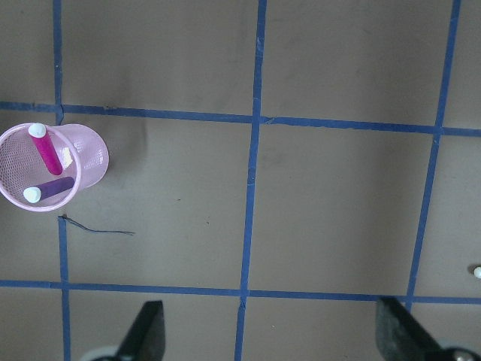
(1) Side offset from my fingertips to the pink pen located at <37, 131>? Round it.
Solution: Left 20 cm
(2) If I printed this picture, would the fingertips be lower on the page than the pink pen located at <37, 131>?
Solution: Yes
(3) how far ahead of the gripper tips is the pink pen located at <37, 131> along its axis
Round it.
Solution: Approximately 17 cm
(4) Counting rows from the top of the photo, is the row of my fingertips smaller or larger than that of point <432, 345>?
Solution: Smaller
